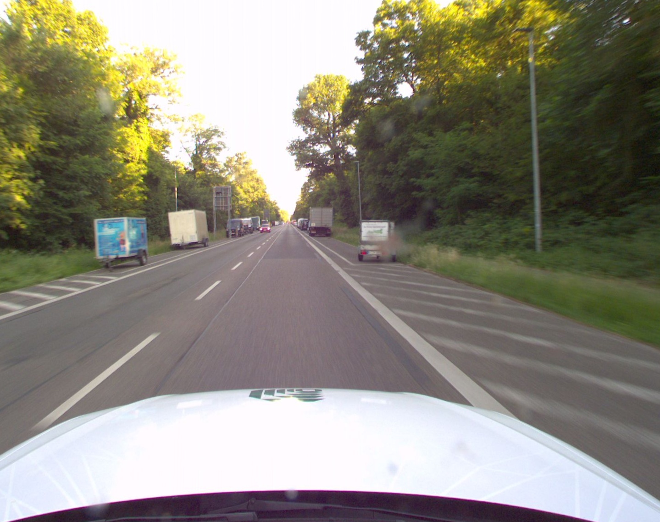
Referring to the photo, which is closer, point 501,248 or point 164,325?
point 164,325

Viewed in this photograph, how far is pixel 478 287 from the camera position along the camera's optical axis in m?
11.0

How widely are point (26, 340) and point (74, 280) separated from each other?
9.20 metres

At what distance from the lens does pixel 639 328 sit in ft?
22.0

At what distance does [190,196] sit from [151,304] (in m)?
50.0

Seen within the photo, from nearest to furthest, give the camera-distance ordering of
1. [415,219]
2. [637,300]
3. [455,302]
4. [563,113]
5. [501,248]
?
[637,300], [455,302], [563,113], [501,248], [415,219]

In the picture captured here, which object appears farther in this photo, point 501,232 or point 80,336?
point 501,232

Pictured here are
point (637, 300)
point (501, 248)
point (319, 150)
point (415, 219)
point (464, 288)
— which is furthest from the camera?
point (319, 150)

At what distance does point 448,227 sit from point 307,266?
542 inches

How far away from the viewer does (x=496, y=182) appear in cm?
2369

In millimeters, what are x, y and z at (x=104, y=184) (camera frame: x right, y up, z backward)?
(-15230, 5075, -28095)

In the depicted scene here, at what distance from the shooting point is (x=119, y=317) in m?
7.62

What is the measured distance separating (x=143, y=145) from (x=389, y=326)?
40864mm

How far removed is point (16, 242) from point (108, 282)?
1554 cm

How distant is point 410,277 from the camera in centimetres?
1286

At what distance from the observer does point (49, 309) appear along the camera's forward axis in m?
8.69

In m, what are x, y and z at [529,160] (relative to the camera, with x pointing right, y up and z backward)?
(8.29, 4.25, -19.51)

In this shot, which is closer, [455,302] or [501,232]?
[455,302]

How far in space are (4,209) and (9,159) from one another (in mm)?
3069

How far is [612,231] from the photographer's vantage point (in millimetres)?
15678

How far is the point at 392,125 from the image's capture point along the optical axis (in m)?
36.2

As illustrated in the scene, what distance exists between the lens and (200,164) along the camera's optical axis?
75810 millimetres

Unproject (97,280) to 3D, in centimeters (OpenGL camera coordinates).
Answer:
(-754, -64, -1368)
